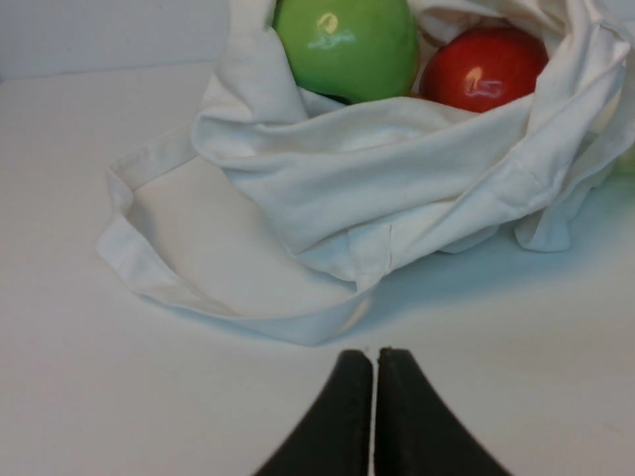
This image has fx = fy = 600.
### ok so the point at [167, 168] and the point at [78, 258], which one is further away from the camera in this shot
point at [167, 168]

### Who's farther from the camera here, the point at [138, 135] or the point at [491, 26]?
point at [138, 135]

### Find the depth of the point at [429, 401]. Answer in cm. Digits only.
9.1

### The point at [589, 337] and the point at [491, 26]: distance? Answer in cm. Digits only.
16.5

